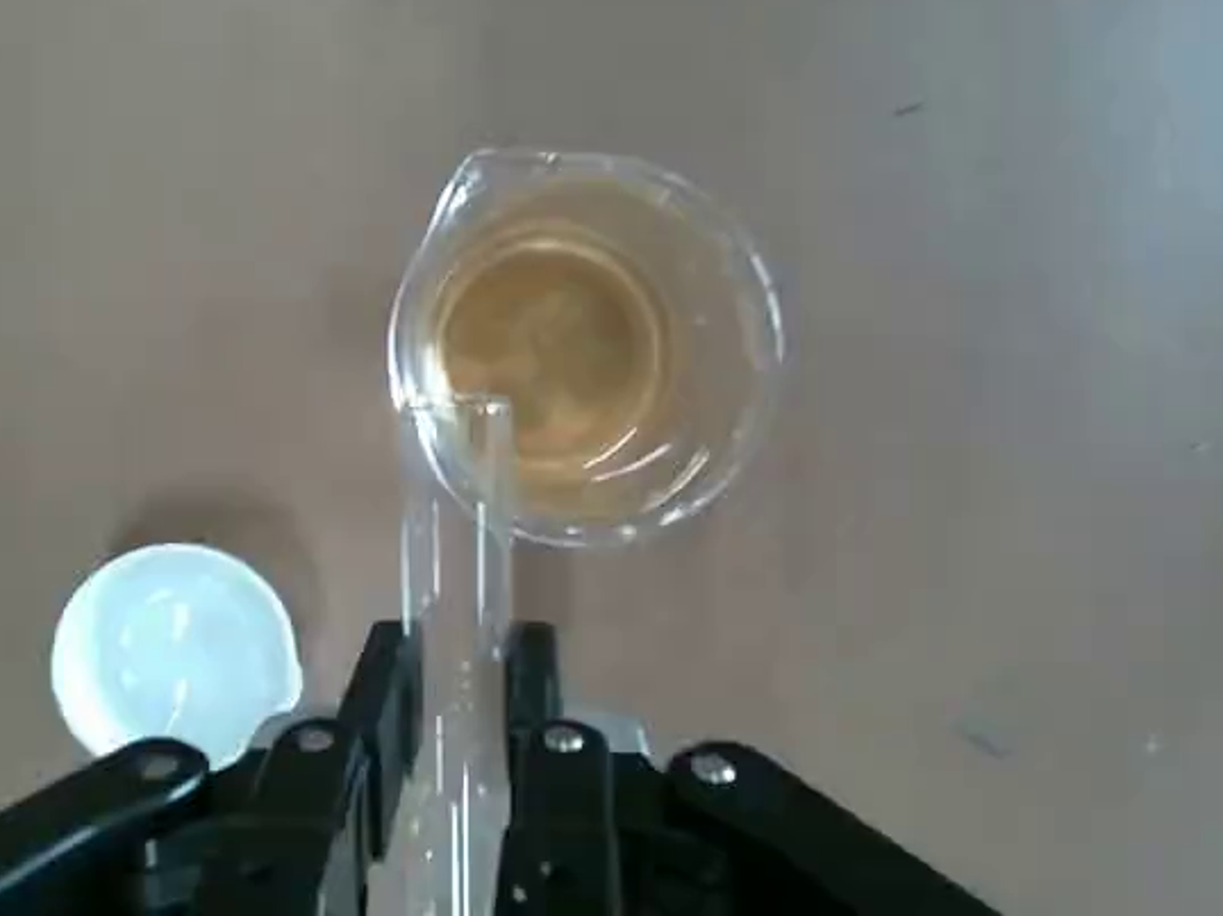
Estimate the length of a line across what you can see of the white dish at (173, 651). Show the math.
True size ≈ 6.8 cm
Edges: (54, 642), (299, 661)
Size in the image = √((299 − 54)² + (661 − 642)²) = 246 px
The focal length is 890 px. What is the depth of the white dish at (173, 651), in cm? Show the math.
Distance = focal length × true size / size in the image = 890 × 6.8 / 246 = 24.6 cm
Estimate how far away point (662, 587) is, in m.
0.276
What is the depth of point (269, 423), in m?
0.265
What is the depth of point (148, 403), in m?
0.263
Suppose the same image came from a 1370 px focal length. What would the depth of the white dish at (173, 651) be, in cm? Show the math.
Distance = focal length × true size / size in the image = 1370 × 6.8 / 246 = 37.9 cm
